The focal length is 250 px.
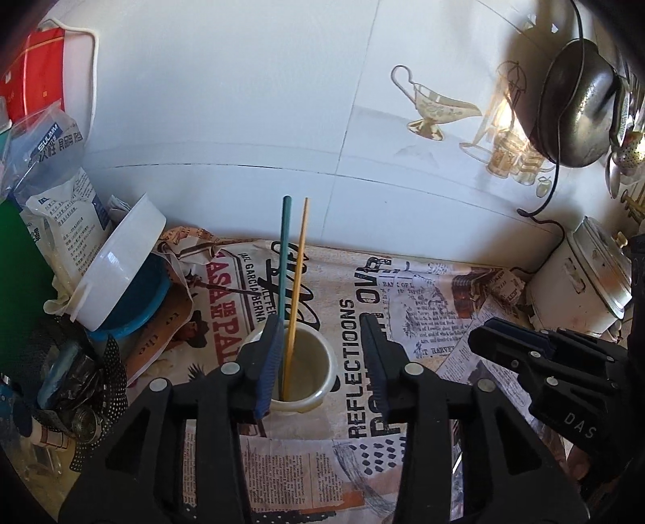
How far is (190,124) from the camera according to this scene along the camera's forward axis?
0.236m

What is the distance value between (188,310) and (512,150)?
0.518m

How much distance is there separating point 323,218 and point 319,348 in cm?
19.2

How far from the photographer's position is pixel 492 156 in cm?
27.8

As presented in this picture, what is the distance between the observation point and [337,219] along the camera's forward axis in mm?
360

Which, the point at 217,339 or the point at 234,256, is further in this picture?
the point at 234,256

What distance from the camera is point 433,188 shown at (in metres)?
0.325

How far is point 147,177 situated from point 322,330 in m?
0.341

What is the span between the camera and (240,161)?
0.931ft

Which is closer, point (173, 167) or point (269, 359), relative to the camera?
point (269, 359)

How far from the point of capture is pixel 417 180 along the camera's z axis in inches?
12.43

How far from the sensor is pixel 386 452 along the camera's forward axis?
23.5cm

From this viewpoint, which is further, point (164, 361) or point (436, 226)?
point (436, 226)

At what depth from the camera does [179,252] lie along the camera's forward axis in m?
0.303

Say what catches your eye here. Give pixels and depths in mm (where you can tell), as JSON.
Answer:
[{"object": "white cooker", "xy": [585, 281]}, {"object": "printed bag", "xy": [61, 193]}, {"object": "white cup", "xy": [325, 383], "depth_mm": 205}, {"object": "yellow chopstick", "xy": [299, 261], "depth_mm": 228}, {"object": "tilted white tub", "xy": [121, 261], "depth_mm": 180}, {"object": "strainer", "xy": [631, 152]}]

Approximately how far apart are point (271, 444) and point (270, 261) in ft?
0.881

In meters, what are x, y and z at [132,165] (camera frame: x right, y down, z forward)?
(-0.273, -0.135, 0.258)

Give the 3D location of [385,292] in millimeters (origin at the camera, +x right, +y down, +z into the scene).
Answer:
(107, 56, 415)
